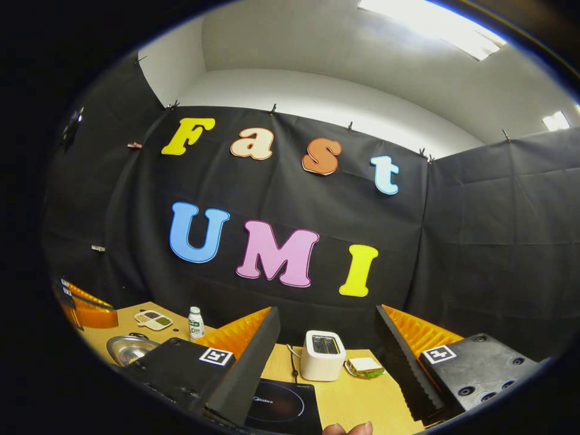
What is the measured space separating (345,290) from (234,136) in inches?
48.77

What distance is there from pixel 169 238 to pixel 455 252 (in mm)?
1563

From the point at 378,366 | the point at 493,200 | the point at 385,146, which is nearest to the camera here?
the point at 378,366

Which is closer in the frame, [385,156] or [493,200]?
[493,200]

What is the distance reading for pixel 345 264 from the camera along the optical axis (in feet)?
3.262

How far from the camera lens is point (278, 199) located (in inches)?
43.07

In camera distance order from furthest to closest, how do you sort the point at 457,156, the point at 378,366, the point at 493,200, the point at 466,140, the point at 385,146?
the point at 466,140
the point at 385,146
the point at 457,156
the point at 493,200
the point at 378,366

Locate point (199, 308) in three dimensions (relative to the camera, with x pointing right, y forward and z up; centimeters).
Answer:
(-54.4, 91.6, -56.8)

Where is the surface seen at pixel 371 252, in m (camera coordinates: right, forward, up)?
(0.455, 1.005, -0.227)

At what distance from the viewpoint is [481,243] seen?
1.926 ft

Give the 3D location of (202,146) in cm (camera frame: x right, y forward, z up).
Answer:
(-56.7, 105.6, 49.2)

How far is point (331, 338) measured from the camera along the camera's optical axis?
1.955 ft

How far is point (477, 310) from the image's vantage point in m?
0.458

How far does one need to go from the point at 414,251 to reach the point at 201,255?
4.111 feet

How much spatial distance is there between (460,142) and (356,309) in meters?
2.571

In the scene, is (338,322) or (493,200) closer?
(493,200)

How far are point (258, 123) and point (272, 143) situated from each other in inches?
8.40

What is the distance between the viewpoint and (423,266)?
3.015 feet

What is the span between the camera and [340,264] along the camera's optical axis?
995 mm

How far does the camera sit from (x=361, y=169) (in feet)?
3.747

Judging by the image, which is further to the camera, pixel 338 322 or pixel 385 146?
pixel 385 146

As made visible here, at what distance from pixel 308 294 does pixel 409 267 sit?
0.640m

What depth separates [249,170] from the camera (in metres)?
1.107
